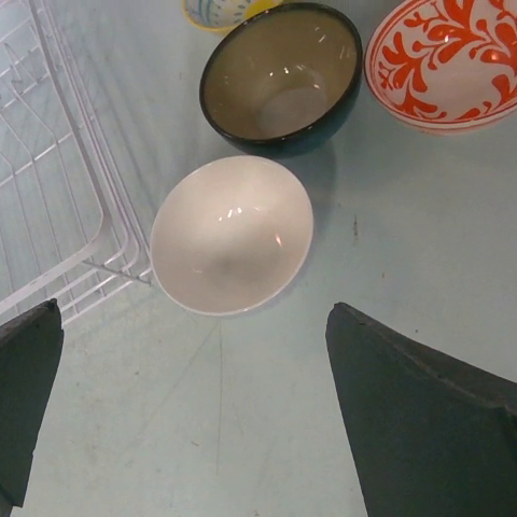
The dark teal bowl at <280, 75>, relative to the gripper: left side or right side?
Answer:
right
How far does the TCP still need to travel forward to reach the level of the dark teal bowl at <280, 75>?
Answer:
27.6 cm
